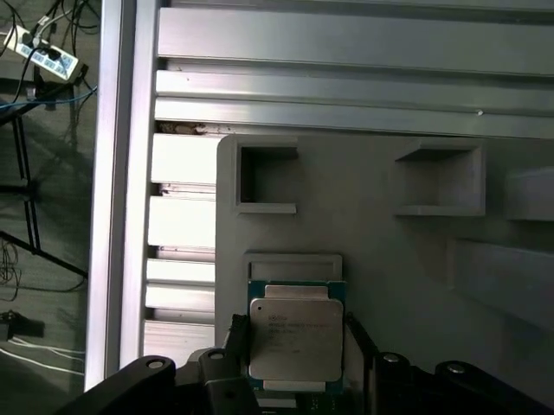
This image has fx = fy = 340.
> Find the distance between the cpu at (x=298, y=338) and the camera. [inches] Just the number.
6.0
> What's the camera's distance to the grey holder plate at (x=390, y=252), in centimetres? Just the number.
20.7
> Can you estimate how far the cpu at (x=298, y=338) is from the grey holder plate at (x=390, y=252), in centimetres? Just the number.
8.6
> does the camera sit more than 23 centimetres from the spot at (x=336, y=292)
no
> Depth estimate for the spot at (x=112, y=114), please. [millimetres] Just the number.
215
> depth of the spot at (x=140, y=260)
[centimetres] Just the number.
21.7
